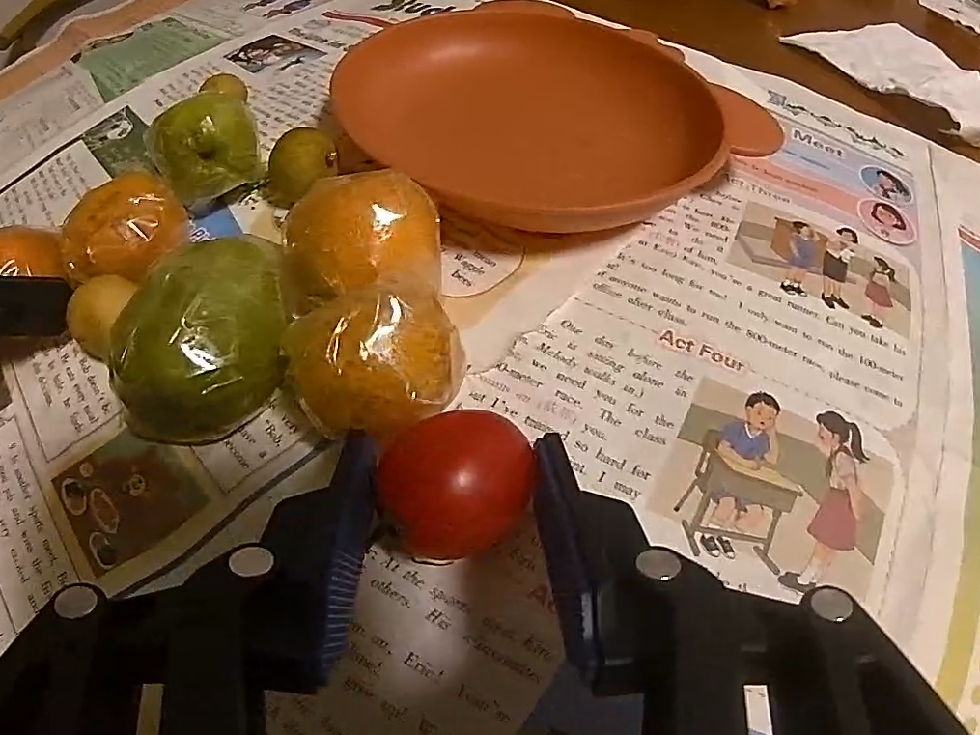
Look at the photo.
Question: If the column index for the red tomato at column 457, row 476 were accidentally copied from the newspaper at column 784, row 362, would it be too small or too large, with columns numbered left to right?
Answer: too large

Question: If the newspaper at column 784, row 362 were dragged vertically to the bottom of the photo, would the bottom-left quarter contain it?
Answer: no

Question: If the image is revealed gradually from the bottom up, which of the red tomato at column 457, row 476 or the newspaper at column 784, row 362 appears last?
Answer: the newspaper

